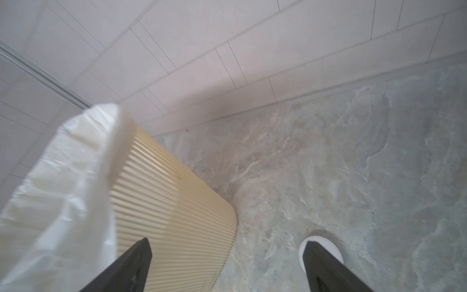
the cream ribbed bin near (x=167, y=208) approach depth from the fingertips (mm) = 99
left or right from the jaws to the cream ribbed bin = left
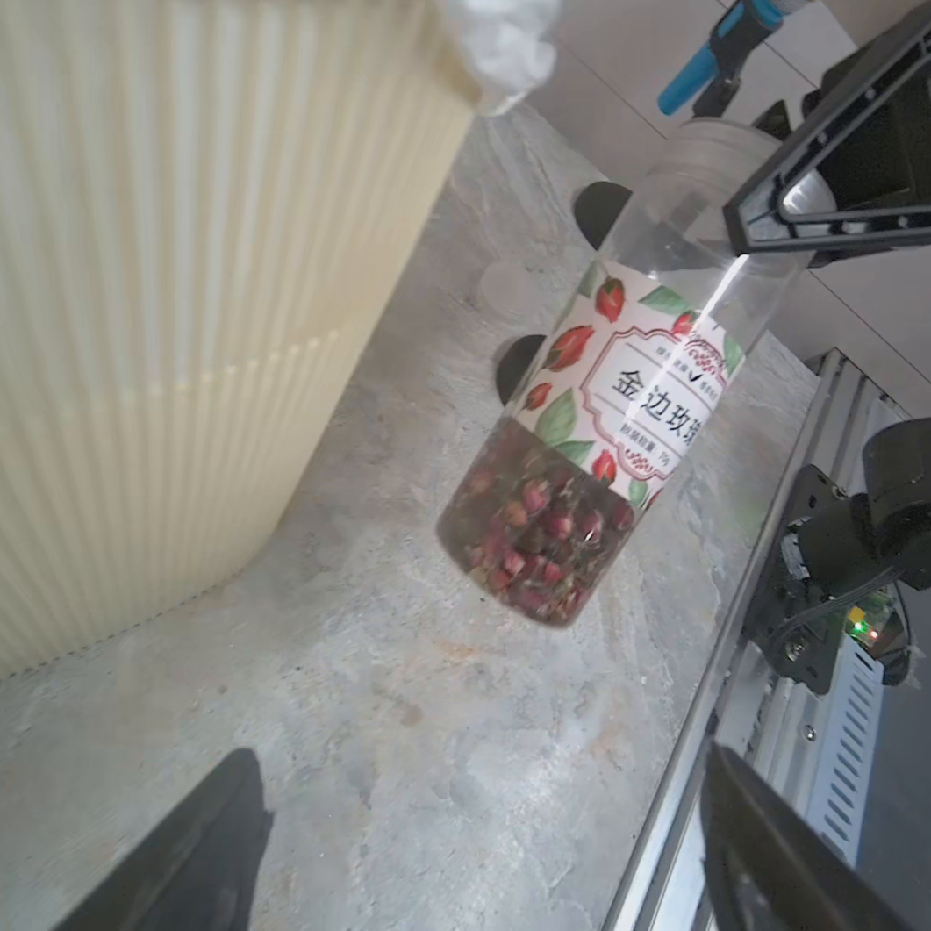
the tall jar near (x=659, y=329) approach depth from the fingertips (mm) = 129
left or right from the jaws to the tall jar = right
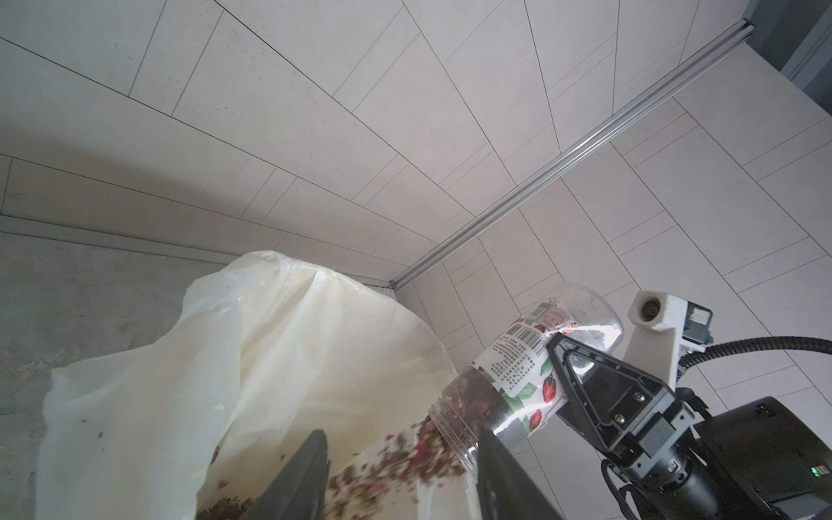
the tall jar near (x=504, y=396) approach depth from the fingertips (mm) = 106
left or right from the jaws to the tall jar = right
